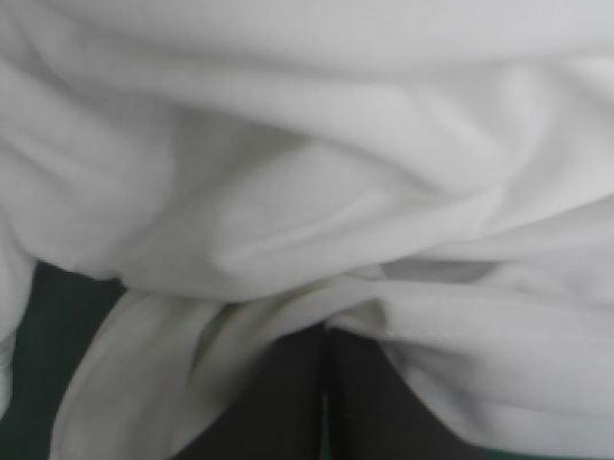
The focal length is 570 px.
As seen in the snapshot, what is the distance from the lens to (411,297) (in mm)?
111

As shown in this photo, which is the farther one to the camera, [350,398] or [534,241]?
[534,241]

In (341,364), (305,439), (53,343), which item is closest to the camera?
(305,439)

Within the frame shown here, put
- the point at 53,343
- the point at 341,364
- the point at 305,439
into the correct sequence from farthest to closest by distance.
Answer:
1. the point at 53,343
2. the point at 341,364
3. the point at 305,439

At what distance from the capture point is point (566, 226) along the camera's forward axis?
11.3 centimetres

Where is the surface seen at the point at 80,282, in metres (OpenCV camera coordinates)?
(-0.061, 0.014, 0.156)

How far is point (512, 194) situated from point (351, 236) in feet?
0.105

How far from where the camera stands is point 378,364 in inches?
3.73

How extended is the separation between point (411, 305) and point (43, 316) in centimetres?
10.6

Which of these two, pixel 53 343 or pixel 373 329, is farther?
pixel 53 343

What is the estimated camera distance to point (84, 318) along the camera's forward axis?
16.0cm

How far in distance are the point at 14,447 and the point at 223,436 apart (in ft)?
0.436

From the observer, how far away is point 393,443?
2.88 inches

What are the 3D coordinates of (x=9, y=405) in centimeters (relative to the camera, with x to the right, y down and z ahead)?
(-8.6, 5.1, 17.2)

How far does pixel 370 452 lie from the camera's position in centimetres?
7.2

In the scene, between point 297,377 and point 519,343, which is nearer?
point 297,377

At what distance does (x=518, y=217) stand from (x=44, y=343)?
0.131 meters

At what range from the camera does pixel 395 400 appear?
8.4cm

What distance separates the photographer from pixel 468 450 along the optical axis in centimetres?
7.2

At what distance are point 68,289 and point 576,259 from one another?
12.7 cm

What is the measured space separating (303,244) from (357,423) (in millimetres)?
41

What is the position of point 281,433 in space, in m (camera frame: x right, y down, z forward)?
(-0.003, 0.027, 0.076)

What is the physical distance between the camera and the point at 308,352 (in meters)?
0.099
